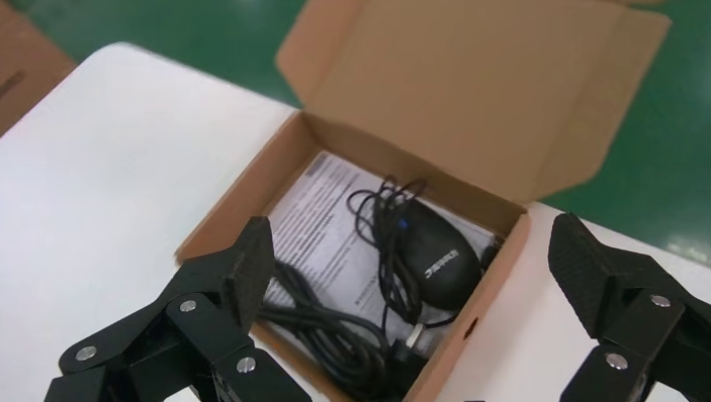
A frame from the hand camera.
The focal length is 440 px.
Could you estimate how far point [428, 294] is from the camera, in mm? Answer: 305
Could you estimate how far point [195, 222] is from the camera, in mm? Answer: 443
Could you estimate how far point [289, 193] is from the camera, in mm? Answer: 414
